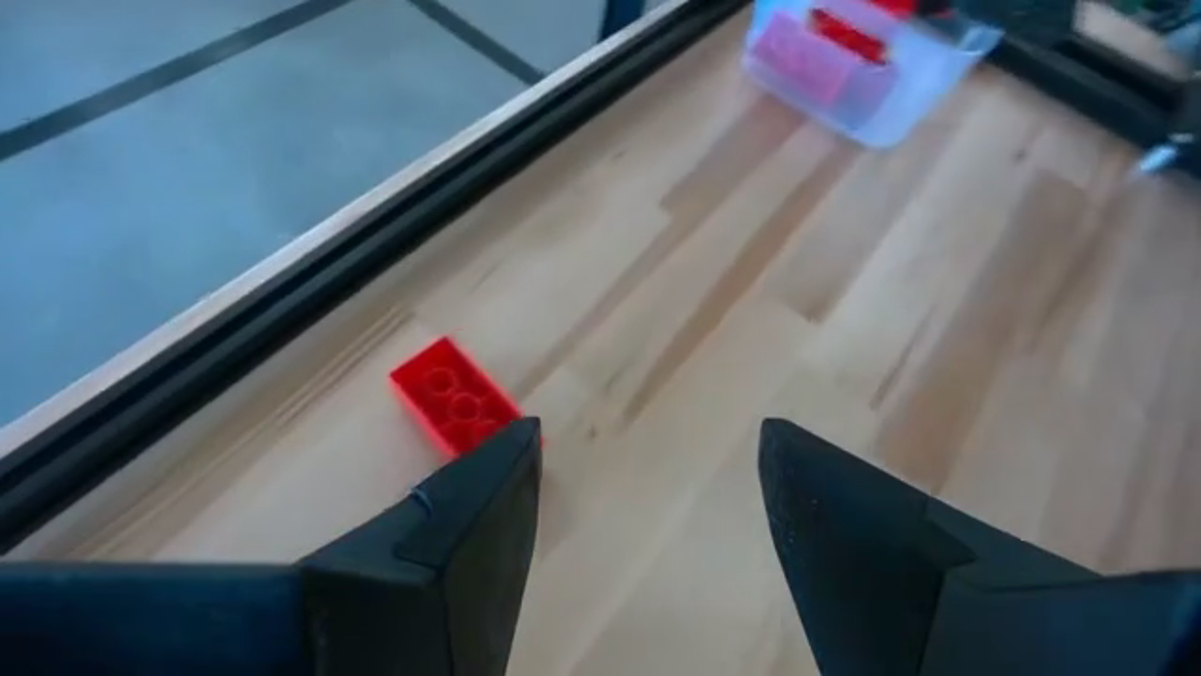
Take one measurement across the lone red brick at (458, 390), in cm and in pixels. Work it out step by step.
Physical size ≈ 3.2 cm
Opposite edges: (419, 420), (482, 373)
Size in the image = √((482 − 419)² + (420 − 373)²) = 79 px
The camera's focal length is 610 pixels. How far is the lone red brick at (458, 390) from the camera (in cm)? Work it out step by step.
Depth = focal length × physical size ÷ size in the image = 610 × 3.2 ÷ 79 = 24.7 cm
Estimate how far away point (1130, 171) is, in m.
0.44
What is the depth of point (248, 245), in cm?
126.7
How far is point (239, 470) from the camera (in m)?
0.24
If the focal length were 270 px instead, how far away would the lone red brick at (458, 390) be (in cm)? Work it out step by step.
Depth = focal length × physical size ÷ size in the image = 270 × 3.2 ÷ 79 = 10.9 cm
